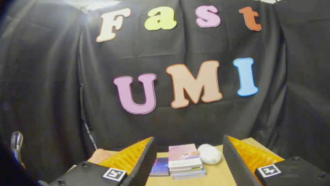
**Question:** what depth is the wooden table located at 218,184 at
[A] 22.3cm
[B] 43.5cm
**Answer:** B

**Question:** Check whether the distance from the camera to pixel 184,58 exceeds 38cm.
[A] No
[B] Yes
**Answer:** B

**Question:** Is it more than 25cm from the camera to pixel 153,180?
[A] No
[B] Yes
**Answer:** B

